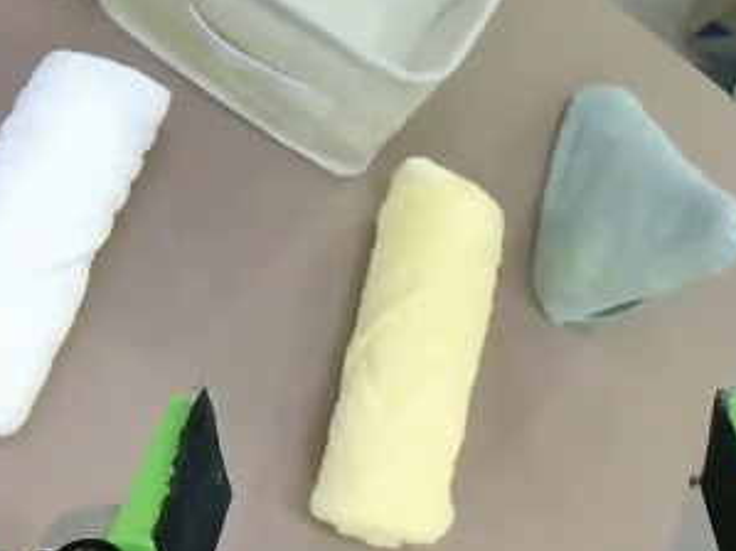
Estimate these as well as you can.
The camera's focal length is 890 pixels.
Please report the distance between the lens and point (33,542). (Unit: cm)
Maybe 48.3 cm.
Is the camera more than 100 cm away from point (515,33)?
No
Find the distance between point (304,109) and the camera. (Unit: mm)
Roughly 531 mm from the viewpoint.
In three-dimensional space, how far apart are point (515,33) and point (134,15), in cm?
The distance is about 29.3 cm.
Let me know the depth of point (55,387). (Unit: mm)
The camera is 505 mm from point (55,387).
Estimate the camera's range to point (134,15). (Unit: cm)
Close to 54.2 cm.
